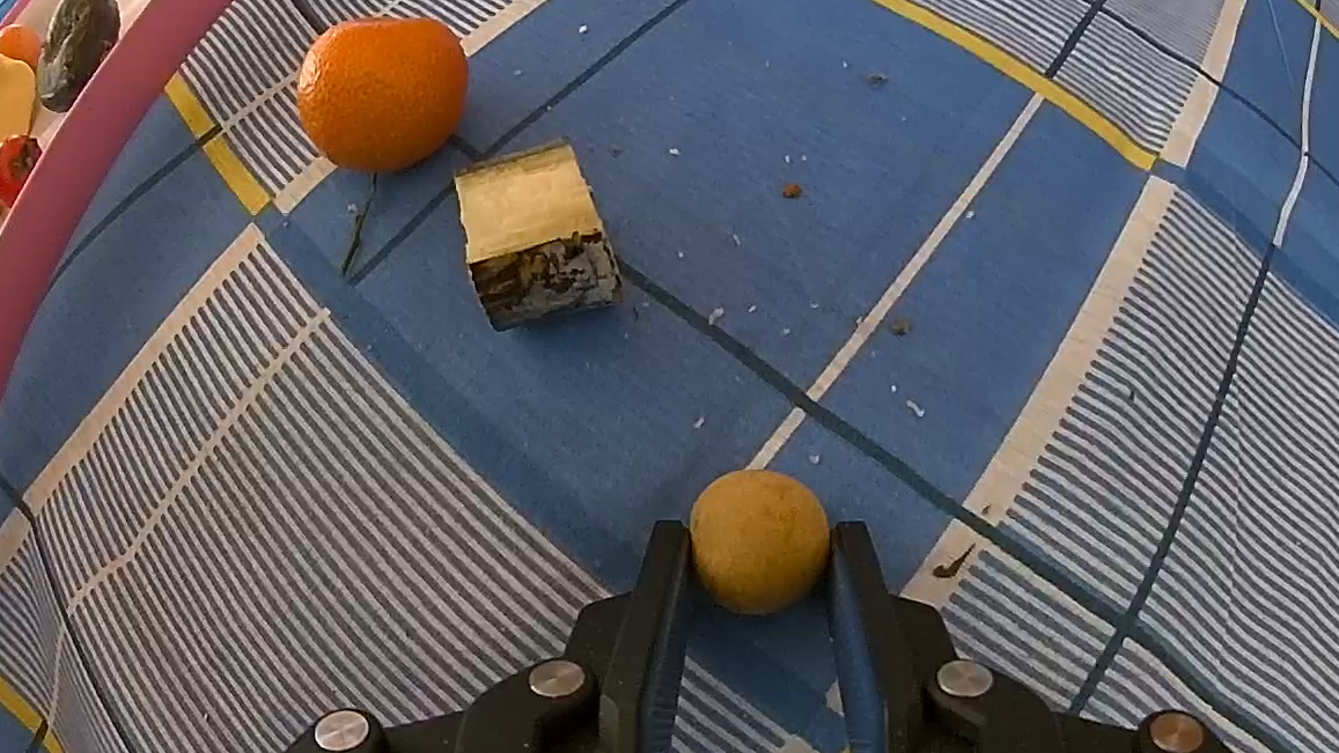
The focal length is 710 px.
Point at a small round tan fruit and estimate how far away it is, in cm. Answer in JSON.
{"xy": [762, 555], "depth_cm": 10.8}
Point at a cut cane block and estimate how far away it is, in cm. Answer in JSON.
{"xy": [536, 231], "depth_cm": 11.7}
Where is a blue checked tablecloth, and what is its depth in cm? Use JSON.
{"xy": [1120, 299], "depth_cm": 14.6}
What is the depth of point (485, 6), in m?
0.179
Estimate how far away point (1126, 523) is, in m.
0.126
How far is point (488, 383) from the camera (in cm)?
13.5
